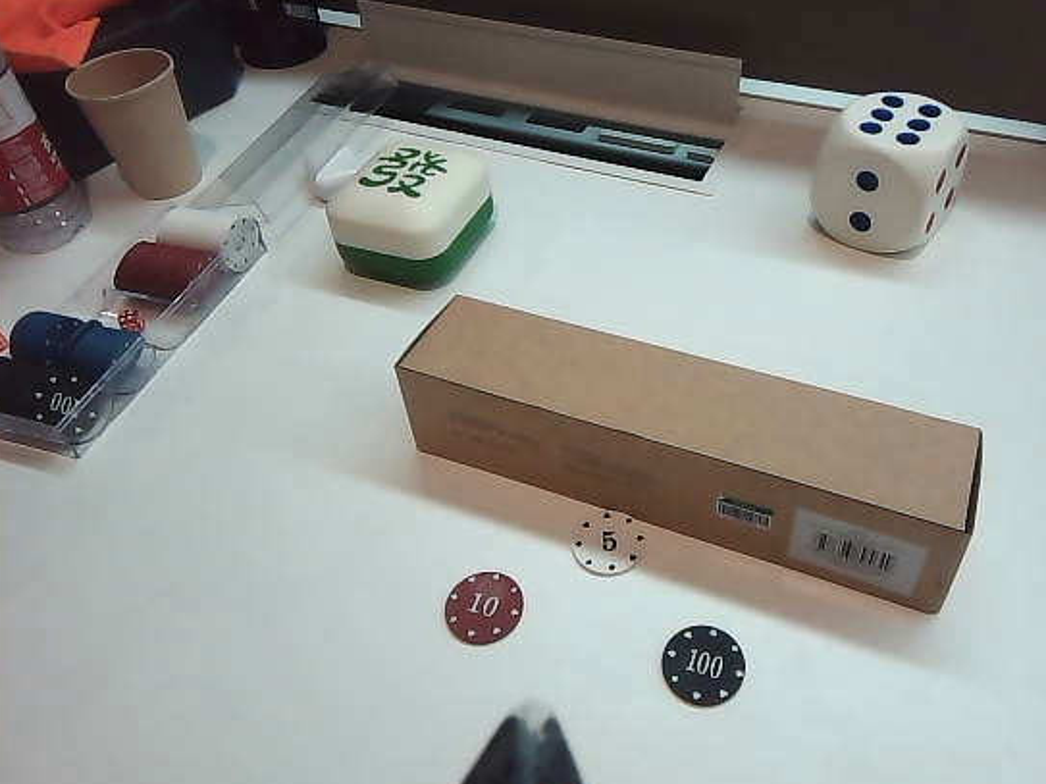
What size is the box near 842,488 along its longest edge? close to 29.0 cm
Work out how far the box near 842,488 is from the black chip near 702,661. Somewhere around 10.5 cm.
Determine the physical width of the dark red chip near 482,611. Something like 3.8 cm.
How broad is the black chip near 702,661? My estimate is 3.8 cm.
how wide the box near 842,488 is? It measures about 8.8 cm.
